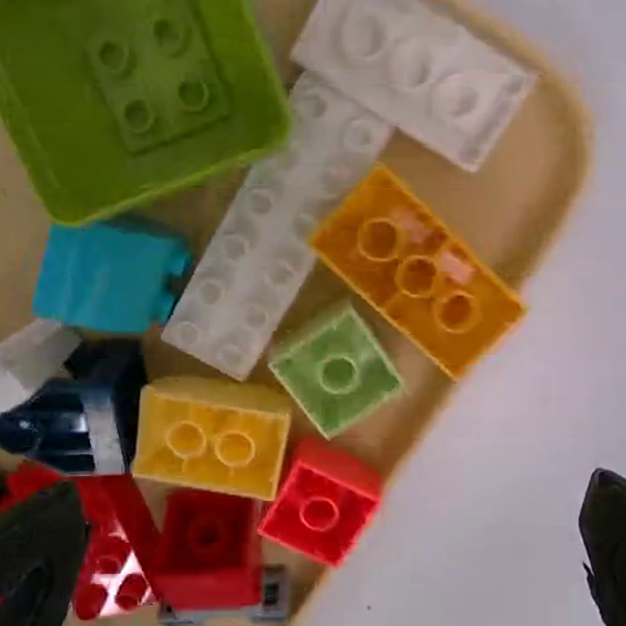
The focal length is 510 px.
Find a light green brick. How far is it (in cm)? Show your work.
Position in the image: (337, 371)
Edges: (304, 327), (366, 413)
Apparent size = √((366 - 304)² + (413 - 327)²) = 106 px
Actual size ≈ 3.4 cm
Depth = focal length · actual size / apparent size = 510 · 3.4 / 106 = 16.4 cm
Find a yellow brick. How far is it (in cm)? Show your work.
Position in the image: (213, 437)
Edges: (139, 422), (285, 446)
Apparent size = √((285 - 139)² + (446 - 422)²) = 148 px
Actual size ≈ 4.8 cm
Depth = focal length · actual size / apparent size = 510 · 4.8 / 148 = 16.5 cm
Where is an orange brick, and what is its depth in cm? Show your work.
Position in the image: (419, 274)
Edges: (342, 202), (489, 346)
Apparent size = √((489 - 342)² + (346 - 202)²) = 206 px
Actual size ≈ 6.4 cm
Depth = focal length · actual size / apparent size = 510 · 6.4 / 206 = 15.8 cm
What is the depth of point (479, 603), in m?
0.215
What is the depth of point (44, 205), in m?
0.121
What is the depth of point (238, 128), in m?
0.142
